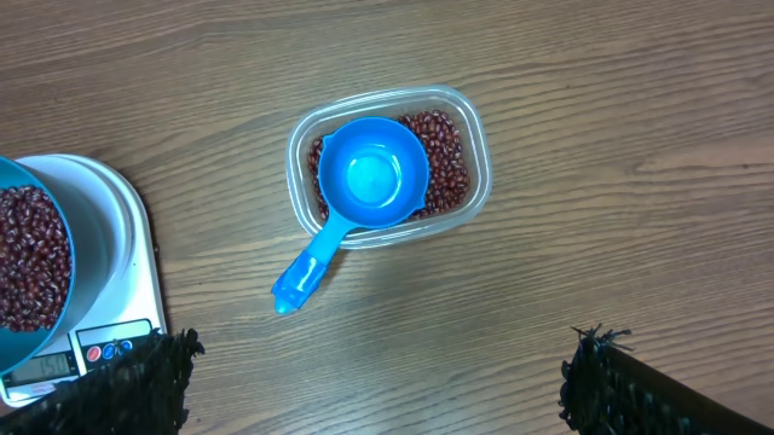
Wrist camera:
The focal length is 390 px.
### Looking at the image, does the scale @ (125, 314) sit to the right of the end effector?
No

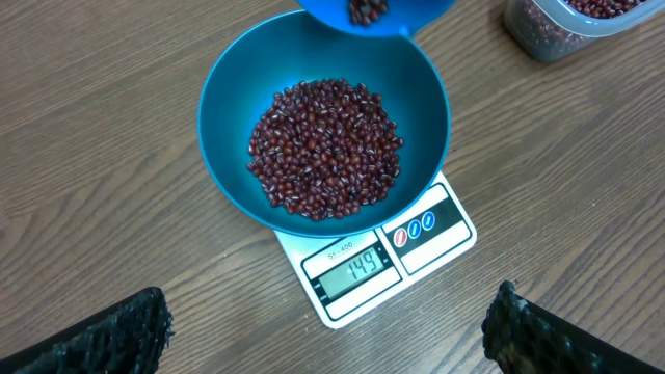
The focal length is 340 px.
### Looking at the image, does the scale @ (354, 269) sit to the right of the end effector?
Yes

